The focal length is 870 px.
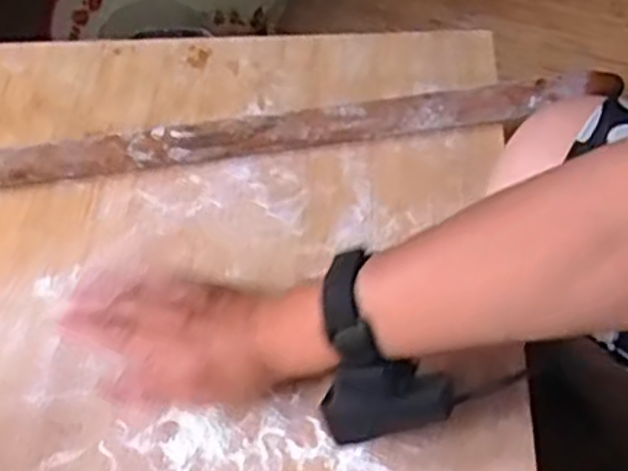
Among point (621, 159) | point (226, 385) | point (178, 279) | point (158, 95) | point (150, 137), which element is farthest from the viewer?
point (158, 95)

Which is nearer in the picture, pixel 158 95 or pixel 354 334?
pixel 354 334

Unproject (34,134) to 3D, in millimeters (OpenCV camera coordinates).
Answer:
(-210, -75, 659)

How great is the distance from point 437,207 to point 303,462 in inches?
7.58

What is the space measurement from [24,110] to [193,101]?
0.129 meters

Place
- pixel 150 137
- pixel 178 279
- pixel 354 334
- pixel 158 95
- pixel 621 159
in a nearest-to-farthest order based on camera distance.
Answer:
pixel 621 159, pixel 354 334, pixel 178 279, pixel 150 137, pixel 158 95

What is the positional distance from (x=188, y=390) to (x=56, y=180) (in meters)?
0.210

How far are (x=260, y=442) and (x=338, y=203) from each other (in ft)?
0.571

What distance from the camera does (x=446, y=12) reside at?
0.966 metres

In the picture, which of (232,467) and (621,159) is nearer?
(621,159)

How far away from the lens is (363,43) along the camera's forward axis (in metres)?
0.673

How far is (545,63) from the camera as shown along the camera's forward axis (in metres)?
0.880

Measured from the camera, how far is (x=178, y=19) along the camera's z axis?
118.6 centimetres

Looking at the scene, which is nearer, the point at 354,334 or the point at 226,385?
the point at 354,334

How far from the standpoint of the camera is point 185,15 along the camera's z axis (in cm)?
117.8

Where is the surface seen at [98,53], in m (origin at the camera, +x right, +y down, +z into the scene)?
(-0.168, -0.142, 0.686)

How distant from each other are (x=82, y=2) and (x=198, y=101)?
1.858ft

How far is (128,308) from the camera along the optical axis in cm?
52.7

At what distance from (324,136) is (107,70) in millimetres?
192

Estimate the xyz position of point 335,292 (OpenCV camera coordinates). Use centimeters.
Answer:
(1.1, 2.9, 44.3)

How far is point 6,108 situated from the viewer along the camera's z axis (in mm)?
674

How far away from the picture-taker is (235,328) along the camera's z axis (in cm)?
48.5

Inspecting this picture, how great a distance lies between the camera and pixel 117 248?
0.581 metres
